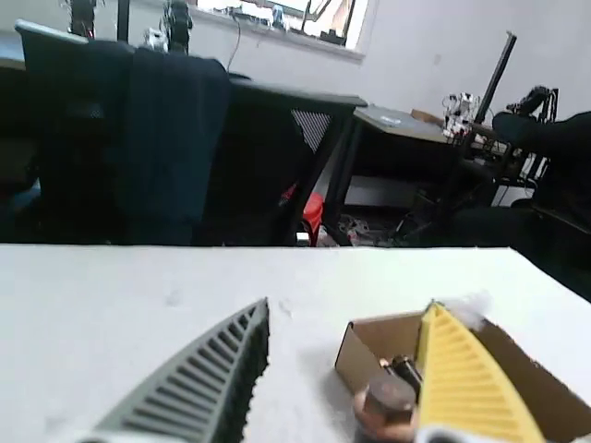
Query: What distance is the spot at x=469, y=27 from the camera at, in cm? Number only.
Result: 247.5
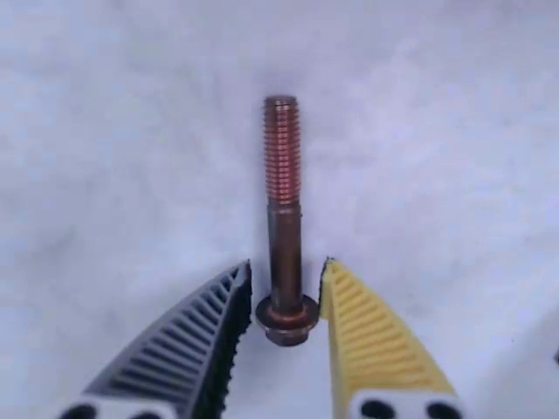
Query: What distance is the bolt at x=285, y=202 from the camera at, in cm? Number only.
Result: 11.9
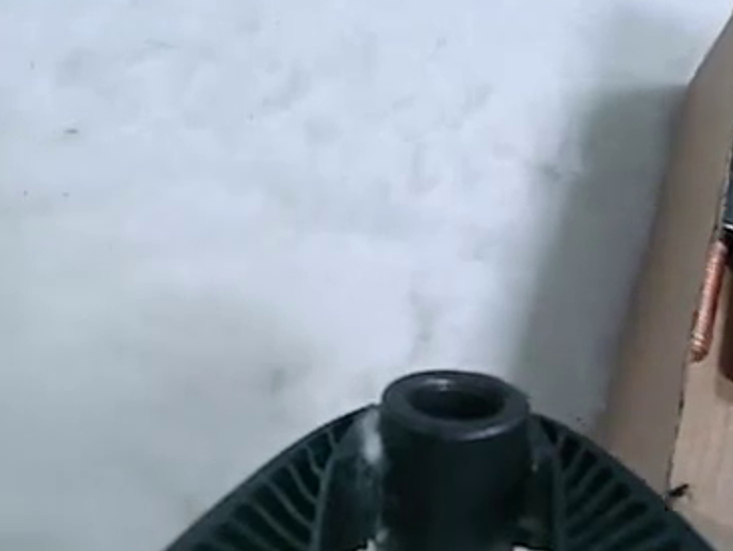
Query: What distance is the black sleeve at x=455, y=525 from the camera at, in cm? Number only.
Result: 12.1
